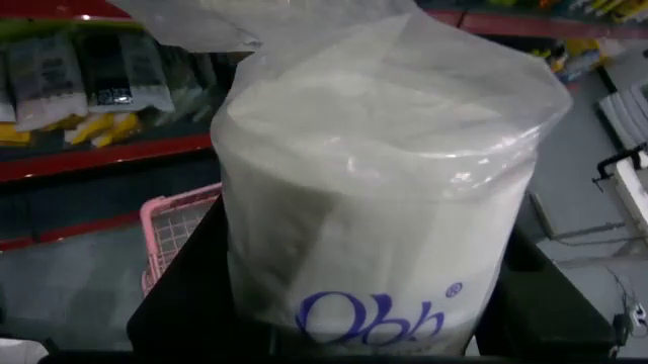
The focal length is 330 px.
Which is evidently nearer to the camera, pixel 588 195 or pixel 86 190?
pixel 86 190

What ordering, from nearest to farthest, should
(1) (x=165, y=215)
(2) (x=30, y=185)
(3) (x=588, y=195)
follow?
1. (1) (x=165, y=215)
2. (2) (x=30, y=185)
3. (3) (x=588, y=195)

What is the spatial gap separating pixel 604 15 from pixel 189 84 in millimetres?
1336

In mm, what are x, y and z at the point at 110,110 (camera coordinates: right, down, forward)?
(-407, -144, 652)

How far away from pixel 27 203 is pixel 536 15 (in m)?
1.437

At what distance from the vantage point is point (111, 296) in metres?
1.027

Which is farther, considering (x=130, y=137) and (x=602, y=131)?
(x=602, y=131)

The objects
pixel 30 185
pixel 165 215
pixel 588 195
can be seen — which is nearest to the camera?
pixel 165 215

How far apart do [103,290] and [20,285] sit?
0.196 m

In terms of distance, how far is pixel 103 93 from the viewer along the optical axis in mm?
644

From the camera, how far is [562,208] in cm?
201.2

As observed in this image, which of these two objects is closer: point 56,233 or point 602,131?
point 56,233

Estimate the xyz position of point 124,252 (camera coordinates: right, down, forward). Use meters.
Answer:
(-0.625, 0.215, 1.073)

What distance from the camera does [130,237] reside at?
3.578 ft

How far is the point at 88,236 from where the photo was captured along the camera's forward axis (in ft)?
3.398

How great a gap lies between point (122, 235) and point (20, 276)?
25.7 cm

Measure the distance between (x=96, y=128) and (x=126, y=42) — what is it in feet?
0.604

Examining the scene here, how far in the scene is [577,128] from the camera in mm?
2264

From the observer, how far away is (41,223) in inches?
36.67

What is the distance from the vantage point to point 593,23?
41.32 inches

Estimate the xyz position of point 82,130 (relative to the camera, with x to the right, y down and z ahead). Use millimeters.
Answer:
(-470, -107, 665)

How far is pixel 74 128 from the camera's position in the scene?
66.5cm

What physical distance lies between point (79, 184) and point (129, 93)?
501mm
